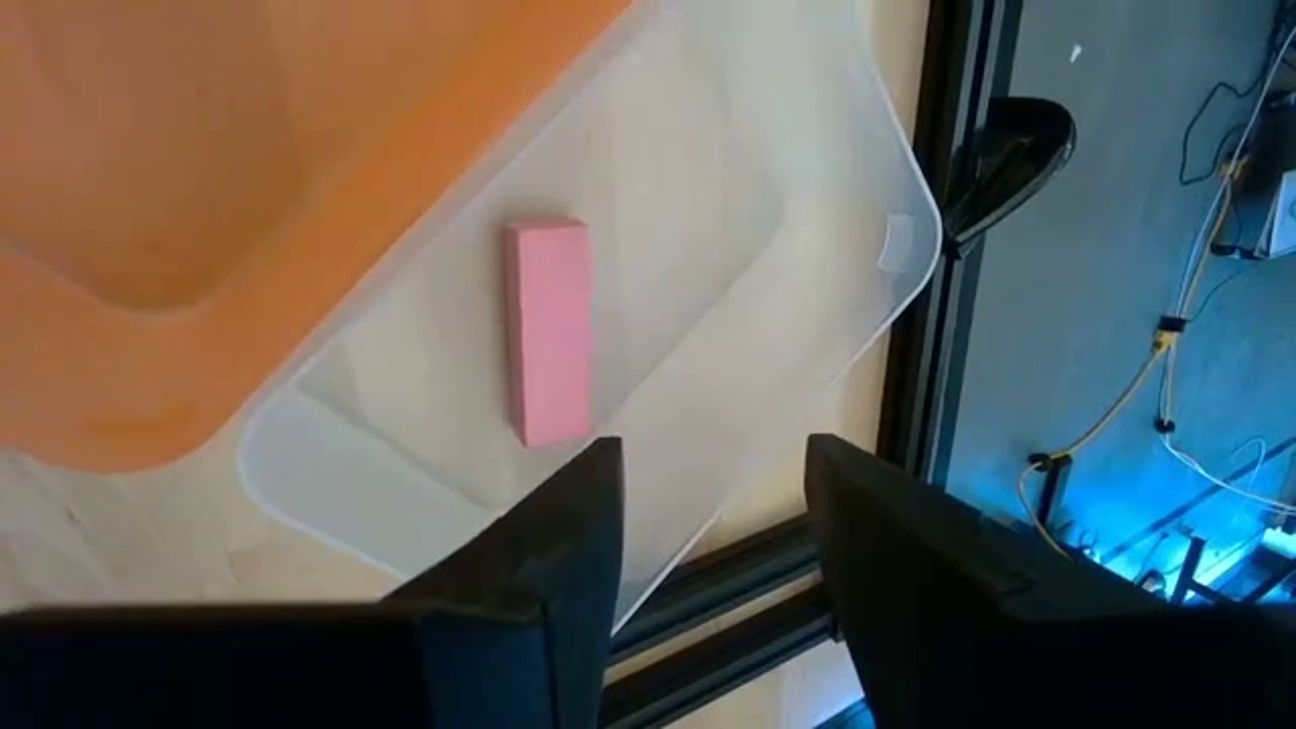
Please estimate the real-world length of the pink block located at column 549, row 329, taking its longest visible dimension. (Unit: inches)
about 3.0 inches
